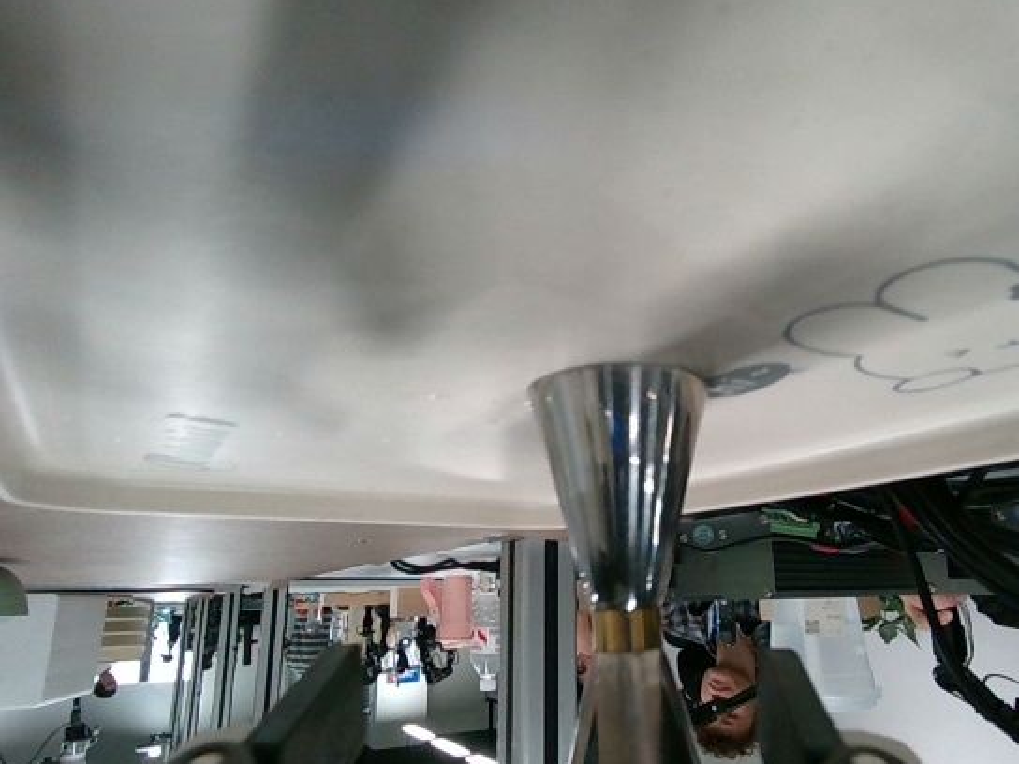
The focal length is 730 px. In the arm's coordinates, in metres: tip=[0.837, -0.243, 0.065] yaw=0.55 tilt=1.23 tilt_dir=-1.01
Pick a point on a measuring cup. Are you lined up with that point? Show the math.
Measuring cup: at (620, 583)
Spot straight below the gripper: (553, 412)
Offset right in the picture ≈ 0.014 m
Offset up in the picture ≈ 0.022 m (measured parallel to the ground, though from here the point appears below the landing spot)
Picture right, in the arm's axes = (cos(yaw), sin(yaw)) = (cos(0.55), sin(0.55)) = (0.853, 0.523)
Picture up, in the arm's axes = (-sin(yaw), cos(yaw)) = (-0.523, 0.853)
Move = offset right × picture right + offset up × picture up = 0.014 × (0.853, 0.523) + 0.022 × (-0.523, 0.853) = (0.000, 0.026) m
Target = tip + move = (0.837, -0.243) + (0.000, 0.026) = (0.837, -0.217) m
Distance to move = √(0.000² + 0.026²) = 0.026 m
Lined up (within 0.02 m)? 0.026 ≥ 0.02, so no
